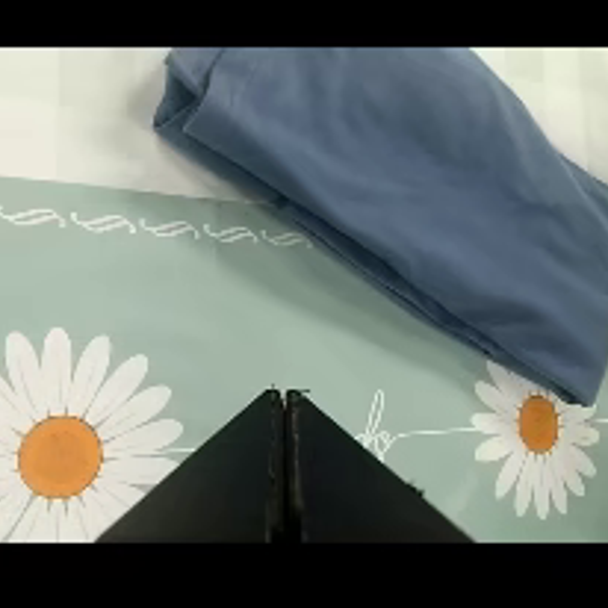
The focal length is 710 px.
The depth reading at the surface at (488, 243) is eighteen inches.
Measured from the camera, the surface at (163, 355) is fourteen inches away.
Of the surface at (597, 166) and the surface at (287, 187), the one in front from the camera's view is the surface at (287, 187).
